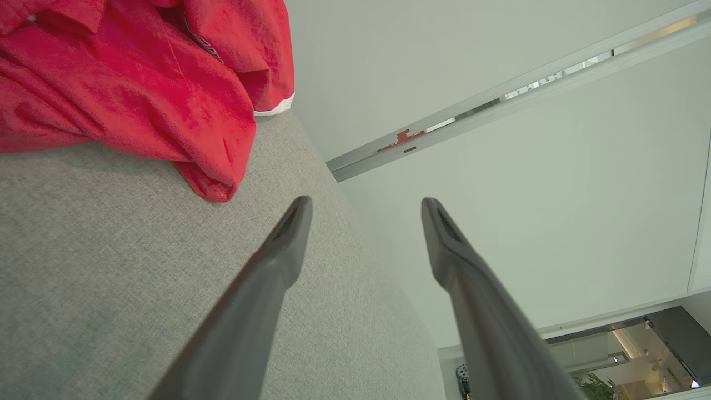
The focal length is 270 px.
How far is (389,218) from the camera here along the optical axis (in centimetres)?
85.8

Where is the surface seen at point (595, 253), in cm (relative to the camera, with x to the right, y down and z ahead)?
(79.2, 20.3, 86.3)

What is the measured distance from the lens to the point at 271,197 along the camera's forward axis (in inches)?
11.12

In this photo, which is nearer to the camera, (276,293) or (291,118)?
(276,293)

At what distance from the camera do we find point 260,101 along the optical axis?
258mm

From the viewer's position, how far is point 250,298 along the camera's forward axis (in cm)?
6.6

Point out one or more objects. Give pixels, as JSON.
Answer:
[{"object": "cloth", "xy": [138, 83]}]

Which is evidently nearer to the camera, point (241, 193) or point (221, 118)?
point (221, 118)

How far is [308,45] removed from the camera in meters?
0.634

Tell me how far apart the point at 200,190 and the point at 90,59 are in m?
0.099

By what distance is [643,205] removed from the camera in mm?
768

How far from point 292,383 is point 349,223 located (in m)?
0.265

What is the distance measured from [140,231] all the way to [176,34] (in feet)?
0.421

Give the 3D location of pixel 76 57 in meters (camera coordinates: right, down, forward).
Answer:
(-0.142, -0.069, 0.129)

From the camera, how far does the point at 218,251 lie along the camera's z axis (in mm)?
204

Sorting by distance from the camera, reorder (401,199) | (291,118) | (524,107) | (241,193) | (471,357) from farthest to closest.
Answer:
(401,199)
(524,107)
(291,118)
(241,193)
(471,357)

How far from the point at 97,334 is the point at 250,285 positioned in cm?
12.8

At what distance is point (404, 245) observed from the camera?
0.906 m
